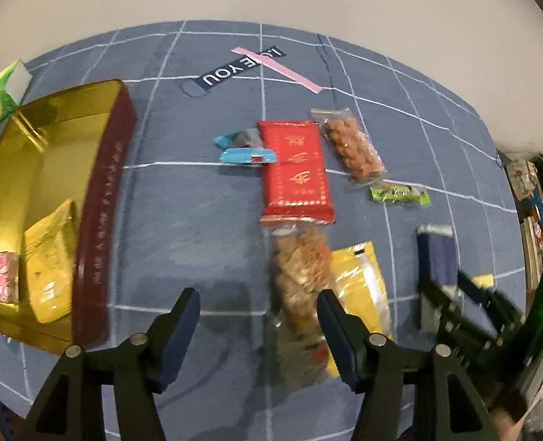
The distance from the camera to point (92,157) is 17.9 cm.
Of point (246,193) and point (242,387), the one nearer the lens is point (242,387).
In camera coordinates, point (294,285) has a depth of 14.8 cm.
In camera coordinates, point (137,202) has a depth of 17.9 cm.
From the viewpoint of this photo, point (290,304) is 14.4 cm away.
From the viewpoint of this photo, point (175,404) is 13.3 cm away.
